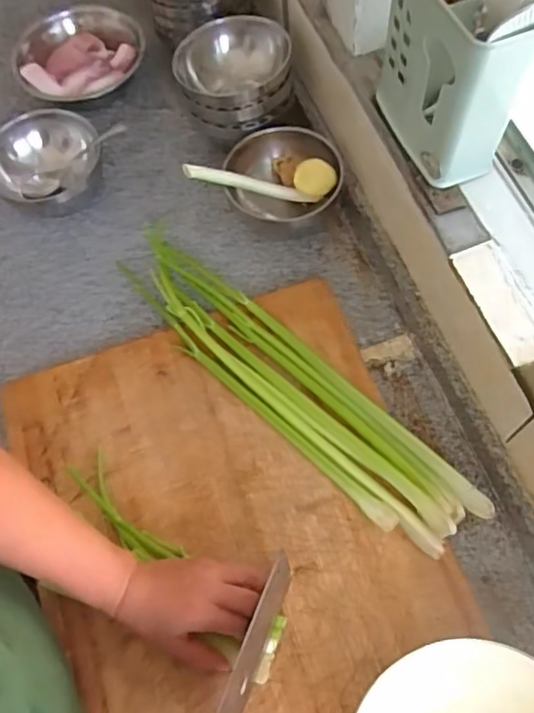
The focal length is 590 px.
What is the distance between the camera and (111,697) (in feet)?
1.748

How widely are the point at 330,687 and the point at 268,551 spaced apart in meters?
0.134

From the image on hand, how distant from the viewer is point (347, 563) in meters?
0.564

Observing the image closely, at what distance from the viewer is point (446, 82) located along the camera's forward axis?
0.501 metres

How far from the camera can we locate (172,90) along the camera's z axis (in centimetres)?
91.1

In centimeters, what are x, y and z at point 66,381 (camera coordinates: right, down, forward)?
(-22.4, 3.0, 67.4)

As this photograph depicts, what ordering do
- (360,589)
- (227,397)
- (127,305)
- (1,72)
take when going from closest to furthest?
(360,589), (227,397), (127,305), (1,72)

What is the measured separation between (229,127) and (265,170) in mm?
68

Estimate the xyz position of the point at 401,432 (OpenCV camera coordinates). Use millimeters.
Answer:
(138, 78, 597)

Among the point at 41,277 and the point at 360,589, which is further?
the point at 41,277

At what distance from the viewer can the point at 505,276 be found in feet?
1.765

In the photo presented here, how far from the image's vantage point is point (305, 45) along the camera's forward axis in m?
0.752

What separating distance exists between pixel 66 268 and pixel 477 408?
0.534m

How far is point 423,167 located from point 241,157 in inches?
10.43

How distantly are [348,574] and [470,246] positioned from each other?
336mm

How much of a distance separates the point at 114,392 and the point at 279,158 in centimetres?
35.7

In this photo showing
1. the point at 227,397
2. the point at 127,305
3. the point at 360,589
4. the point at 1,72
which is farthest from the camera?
the point at 1,72

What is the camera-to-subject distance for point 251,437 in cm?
63.1

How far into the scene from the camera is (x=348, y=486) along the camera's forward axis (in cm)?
59.3

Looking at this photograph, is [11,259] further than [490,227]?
Yes

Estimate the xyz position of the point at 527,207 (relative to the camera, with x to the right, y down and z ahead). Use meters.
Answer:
(0.255, -0.144, 0.574)

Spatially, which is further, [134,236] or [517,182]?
[134,236]

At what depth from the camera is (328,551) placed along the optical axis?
571 millimetres
